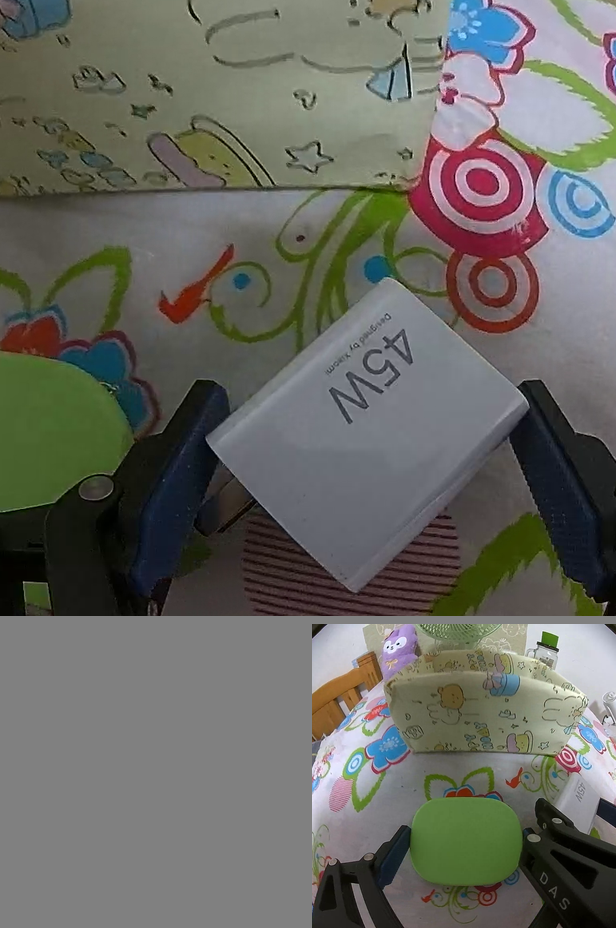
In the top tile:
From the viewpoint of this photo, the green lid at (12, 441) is 11.9 centimetres away.
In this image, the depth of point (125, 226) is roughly 16.4 centimetres.
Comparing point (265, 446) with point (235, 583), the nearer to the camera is point (265, 446).
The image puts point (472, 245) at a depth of 15.0 centimetres.
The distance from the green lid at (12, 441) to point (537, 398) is 13.6 centimetres.
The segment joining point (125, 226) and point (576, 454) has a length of 15.3 centimetres.
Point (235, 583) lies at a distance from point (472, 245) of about 12.4 centimetres.
